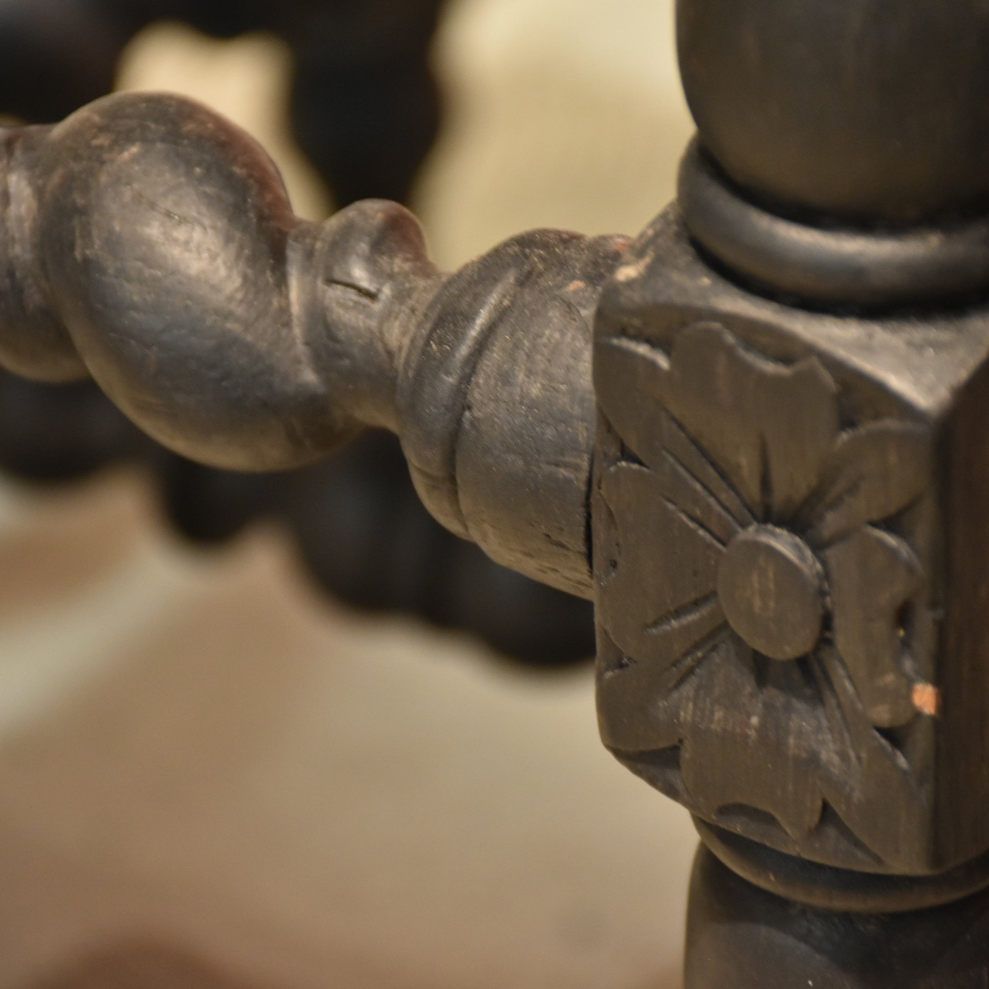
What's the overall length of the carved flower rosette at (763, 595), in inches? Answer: Roughly 2.1in at its longest.
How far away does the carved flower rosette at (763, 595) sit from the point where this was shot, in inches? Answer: 10.6in from the camera.
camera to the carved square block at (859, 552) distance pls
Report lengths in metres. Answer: About 0.262m.
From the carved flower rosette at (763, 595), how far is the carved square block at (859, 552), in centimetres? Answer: Approximately 1.2cm.
